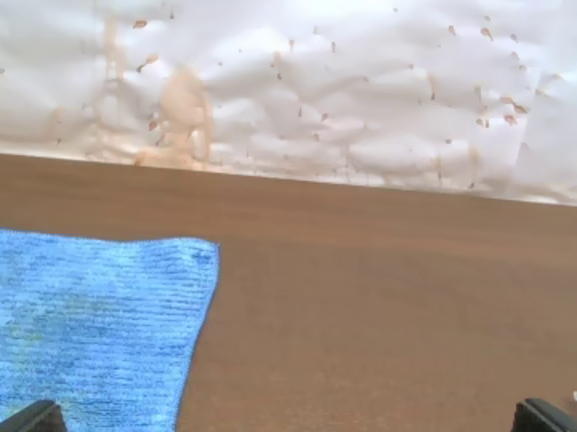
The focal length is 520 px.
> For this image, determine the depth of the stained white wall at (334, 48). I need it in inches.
22.8 inches
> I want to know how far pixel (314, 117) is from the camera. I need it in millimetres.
610 millimetres
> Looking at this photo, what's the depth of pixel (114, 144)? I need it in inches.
24.5 inches
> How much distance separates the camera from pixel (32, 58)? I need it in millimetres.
582 millimetres
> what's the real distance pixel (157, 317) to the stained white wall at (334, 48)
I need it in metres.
0.358 metres
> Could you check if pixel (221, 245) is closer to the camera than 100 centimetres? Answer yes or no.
yes
